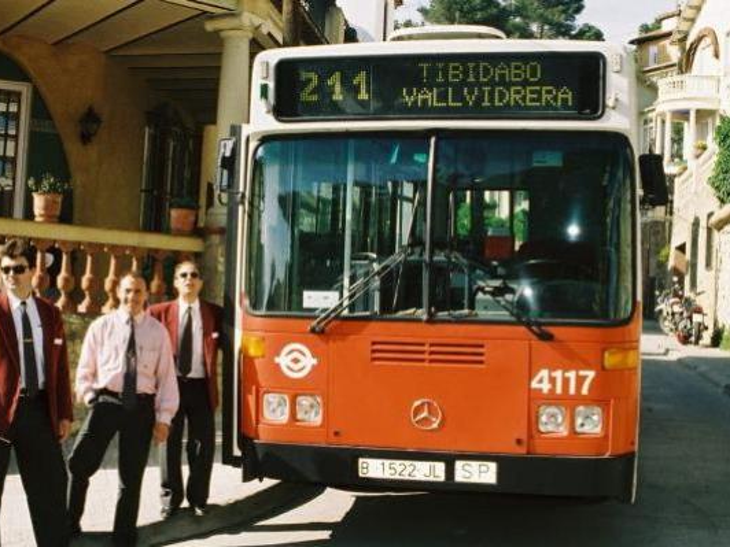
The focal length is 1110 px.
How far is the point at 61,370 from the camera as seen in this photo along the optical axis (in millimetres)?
5994

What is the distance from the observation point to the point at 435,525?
780 cm

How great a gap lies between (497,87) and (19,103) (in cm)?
941

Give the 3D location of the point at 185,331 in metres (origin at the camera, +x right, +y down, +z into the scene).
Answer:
(-1.19, 0.38, 7.40)

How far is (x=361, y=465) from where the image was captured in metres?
6.59

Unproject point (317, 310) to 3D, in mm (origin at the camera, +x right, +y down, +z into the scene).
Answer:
(-286, 224, 6720)

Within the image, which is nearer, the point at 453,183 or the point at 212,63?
the point at 453,183

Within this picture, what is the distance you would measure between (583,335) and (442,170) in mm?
1271

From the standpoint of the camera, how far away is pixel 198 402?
24.4 feet

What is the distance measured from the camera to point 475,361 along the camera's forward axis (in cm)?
648

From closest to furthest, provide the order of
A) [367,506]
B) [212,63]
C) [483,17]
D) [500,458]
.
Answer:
[500,458], [367,506], [212,63], [483,17]

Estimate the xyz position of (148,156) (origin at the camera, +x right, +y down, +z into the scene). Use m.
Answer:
(-3.13, -1.69, 16.09)

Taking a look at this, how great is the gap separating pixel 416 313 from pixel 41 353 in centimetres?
213

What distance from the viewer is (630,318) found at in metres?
6.47

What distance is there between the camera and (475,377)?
256 inches

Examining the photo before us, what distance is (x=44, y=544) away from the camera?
591 cm

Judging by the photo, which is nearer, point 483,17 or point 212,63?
point 212,63

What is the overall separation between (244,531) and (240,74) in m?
6.47

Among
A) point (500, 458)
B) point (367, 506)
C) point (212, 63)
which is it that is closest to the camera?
point (500, 458)

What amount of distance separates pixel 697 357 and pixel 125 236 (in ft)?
60.4

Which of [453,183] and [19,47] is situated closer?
[453,183]

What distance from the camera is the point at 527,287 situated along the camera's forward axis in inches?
255

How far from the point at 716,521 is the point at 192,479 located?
3880 mm
